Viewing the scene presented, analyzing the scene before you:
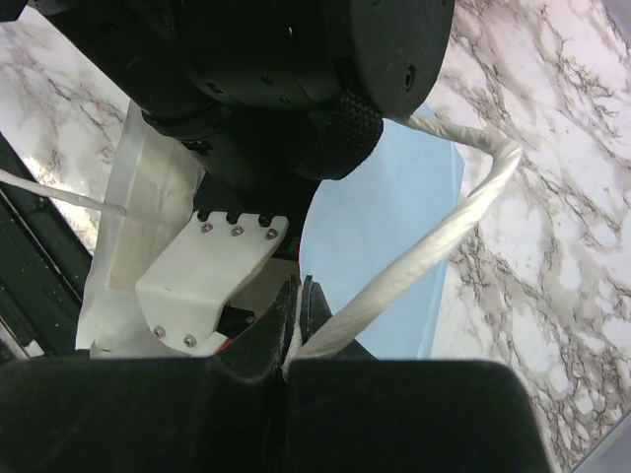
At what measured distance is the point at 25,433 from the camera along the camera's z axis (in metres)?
0.031

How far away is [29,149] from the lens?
1.254 ft

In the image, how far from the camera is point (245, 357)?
0.255ft

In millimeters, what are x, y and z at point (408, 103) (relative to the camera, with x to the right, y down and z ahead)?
(24, -36, 103)

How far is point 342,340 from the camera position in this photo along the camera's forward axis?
0.287 ft

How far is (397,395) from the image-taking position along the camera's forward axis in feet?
0.105

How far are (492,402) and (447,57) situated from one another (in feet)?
1.701

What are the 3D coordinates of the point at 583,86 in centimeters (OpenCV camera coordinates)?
(34.7, -19.9, 50.0)

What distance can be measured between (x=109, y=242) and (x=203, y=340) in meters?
0.080

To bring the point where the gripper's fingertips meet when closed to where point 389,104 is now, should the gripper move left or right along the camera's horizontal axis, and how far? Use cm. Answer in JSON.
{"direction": "right", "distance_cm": 2.4}

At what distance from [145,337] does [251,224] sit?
8.5 centimetres

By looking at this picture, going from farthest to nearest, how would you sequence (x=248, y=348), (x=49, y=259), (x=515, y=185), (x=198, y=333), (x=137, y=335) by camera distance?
(x=515, y=185) → (x=49, y=259) → (x=137, y=335) → (x=198, y=333) → (x=248, y=348)

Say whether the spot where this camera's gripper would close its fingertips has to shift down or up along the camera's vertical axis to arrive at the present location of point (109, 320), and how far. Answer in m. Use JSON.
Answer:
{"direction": "down", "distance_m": 0.023}

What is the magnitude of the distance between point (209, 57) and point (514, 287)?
452mm

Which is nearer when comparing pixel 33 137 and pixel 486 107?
pixel 33 137

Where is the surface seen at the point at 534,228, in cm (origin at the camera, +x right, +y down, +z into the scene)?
(26.3, -1.3, 46.7)

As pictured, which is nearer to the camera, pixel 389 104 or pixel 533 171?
pixel 389 104

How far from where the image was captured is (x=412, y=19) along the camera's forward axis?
9.2 centimetres

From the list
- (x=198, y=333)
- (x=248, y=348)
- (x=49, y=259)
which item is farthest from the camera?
(x=49, y=259)

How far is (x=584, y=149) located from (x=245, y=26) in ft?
1.780

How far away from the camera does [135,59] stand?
4.86 inches

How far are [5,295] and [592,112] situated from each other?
0.704 m

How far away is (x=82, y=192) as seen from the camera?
386 millimetres

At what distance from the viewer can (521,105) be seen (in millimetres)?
481

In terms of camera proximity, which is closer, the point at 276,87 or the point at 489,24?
the point at 276,87

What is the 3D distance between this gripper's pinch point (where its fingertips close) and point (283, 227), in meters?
0.041

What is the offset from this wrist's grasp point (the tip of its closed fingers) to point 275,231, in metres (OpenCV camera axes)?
(-0.014, -0.023, 0.032)
